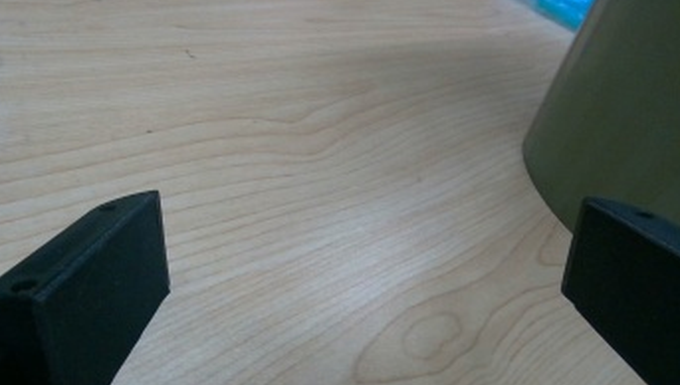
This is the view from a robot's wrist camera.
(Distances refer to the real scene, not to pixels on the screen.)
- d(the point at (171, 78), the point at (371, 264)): 14.3 centimeters
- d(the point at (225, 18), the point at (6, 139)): 16.0 centimeters
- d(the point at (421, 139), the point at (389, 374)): 12.9 centimeters
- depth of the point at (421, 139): 22.5 centimeters
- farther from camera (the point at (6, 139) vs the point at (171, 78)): the point at (171, 78)
